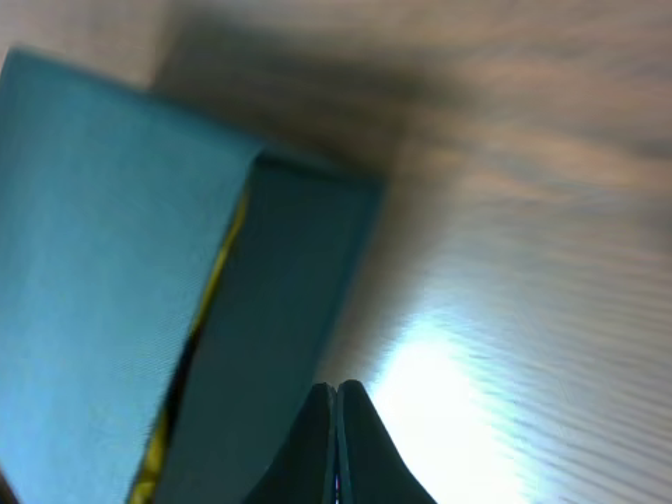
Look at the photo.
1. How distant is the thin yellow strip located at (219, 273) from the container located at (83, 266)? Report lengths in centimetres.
7 centimeters
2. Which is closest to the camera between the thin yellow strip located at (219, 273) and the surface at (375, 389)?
the thin yellow strip located at (219, 273)
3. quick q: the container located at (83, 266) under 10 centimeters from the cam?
nope
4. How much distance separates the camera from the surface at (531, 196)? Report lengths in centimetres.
17 centimeters
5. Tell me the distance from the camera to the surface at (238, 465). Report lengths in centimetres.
18 centimeters
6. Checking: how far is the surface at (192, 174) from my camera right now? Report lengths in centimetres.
14 centimeters
